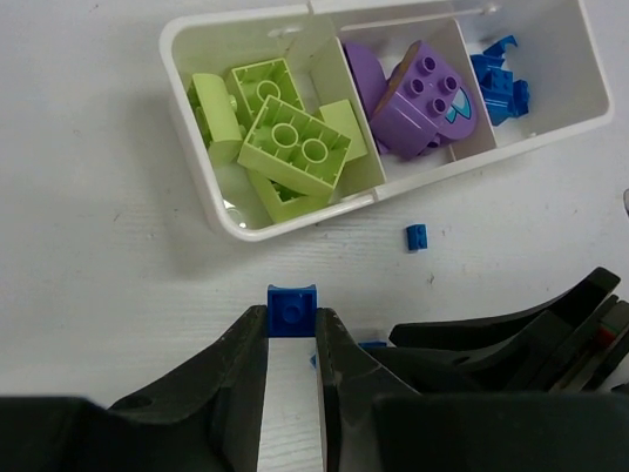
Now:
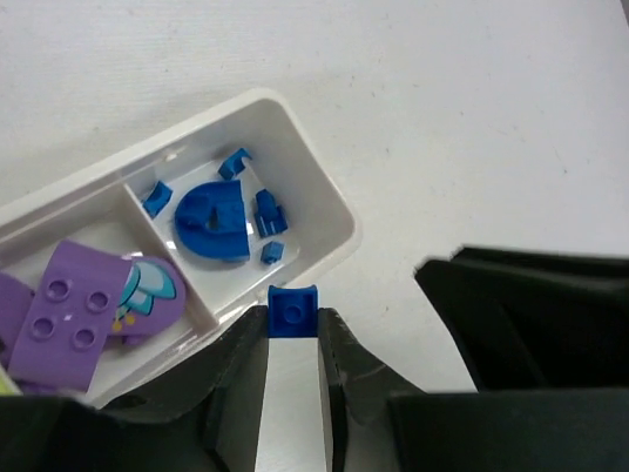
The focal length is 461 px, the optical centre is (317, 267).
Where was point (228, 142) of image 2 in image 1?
[505, 26]
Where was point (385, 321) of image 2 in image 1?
[574, 219]
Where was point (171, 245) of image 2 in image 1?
hidden
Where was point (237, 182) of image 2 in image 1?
[503, 60]
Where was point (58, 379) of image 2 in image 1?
[406, 135]
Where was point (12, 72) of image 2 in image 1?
out of view
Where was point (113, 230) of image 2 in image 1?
hidden
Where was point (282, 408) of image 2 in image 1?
[494, 254]
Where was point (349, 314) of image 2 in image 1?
[550, 202]
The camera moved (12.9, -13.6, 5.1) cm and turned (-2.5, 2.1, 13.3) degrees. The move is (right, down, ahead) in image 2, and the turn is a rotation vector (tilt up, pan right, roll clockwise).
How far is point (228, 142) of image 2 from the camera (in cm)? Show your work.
Match in image 1: (505, 26)
Lens distortion: small
Without the rotation = (505, 26) rotated by (2.5, -2.1, -13.3) degrees = (427, -33)
Disparity in x = 427 - 228 = 199 px
Pixels from centre = 427 - 317 = 110 px
Depth = (focal length * move right - pixels from centre * move ahead) / disparity = (461 * 12.9 - 110 * 5.1) / 199 = (5946.9 - 561) / 199 = 5385.9 / 199 = 27.1 cm
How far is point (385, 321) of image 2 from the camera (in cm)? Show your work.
Match in image 1: (574, 219)
Lens distortion: small
Without the rotation = (574, 219) rotated by (2.5, -2.1, -13.3) degrees = (535, 144)
Disparity in y = 144 - 321 = -177 px
Pixels from centre = 144 - 267 = -123 px
Depth = (focal length * move down - pixels from centre * move ahead) / disparity = (461 * (-13.6) - (-123) * 5.1) / (-177) = (-6269.6 - (-627.3)) / (-177) = -5642.3 / (-177) = 31.9 cm
